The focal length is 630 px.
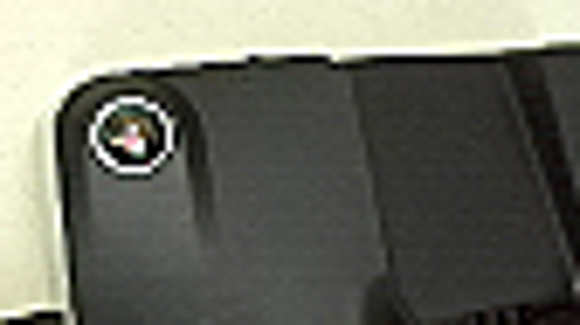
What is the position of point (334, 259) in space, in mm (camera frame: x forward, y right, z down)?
(463, 34, 72)

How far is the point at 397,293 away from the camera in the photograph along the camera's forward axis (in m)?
0.462

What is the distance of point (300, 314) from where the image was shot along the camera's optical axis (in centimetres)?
44.8

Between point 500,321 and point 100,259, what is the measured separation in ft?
1.008

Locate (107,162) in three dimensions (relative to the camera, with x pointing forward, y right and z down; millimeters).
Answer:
(448, -122, 1)

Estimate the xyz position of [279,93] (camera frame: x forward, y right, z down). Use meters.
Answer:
(0.493, -0.006, -0.053)

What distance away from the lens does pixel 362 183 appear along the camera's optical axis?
1.586 ft

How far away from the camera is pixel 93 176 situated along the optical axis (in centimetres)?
44.8

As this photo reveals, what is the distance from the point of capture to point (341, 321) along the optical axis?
0.449 meters

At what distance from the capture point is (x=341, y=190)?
0.480 m

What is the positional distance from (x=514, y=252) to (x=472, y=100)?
148 millimetres

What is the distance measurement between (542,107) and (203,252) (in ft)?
1.083

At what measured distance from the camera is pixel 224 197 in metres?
0.465

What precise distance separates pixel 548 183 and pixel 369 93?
0.184 meters

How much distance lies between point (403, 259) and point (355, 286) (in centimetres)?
6.3

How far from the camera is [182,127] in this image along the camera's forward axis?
47.0 centimetres

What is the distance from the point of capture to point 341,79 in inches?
19.89

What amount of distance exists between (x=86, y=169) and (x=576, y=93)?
0.420m
